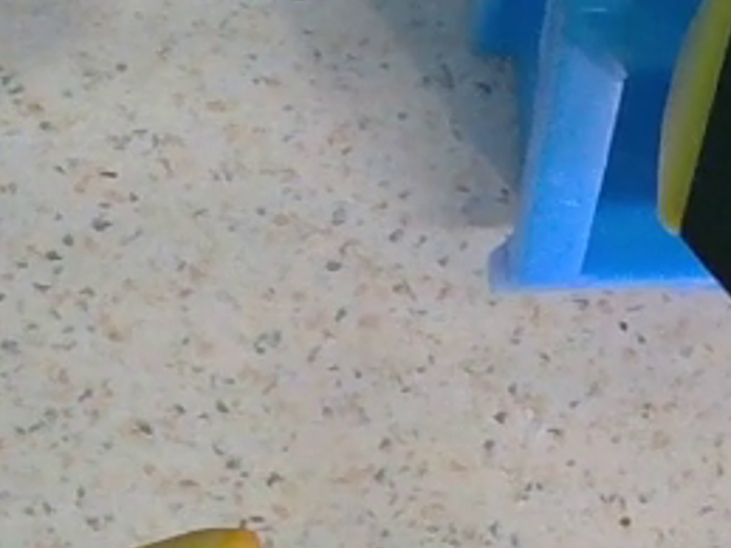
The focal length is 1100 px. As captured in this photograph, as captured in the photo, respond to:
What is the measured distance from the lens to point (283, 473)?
0.839 ft

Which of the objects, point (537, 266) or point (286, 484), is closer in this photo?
point (537, 266)

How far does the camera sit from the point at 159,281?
10.16 inches

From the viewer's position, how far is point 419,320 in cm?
25.9

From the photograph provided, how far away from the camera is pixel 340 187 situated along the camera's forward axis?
0.856 feet

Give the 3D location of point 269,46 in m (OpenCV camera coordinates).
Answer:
(-0.022, -0.054, 0.263)

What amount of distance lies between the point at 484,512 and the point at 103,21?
0.473 ft

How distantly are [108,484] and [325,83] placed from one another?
0.336 ft

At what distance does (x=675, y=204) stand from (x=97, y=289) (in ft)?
0.51

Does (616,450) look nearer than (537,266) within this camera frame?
No

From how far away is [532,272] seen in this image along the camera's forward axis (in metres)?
0.21

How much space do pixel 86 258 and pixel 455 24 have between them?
4.00 inches

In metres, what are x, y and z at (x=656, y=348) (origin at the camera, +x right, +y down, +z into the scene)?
(0.070, 0.018, 0.260)

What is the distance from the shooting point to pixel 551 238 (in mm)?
199

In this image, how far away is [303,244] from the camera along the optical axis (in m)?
0.26

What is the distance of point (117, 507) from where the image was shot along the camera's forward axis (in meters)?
0.25

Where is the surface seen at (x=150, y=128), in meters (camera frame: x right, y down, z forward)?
(-0.049, -0.034, 0.261)

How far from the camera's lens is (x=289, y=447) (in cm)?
25.6

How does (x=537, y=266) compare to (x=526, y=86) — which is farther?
(x=526, y=86)

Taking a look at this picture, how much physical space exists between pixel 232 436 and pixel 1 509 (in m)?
0.05

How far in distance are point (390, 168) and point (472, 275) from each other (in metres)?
0.03
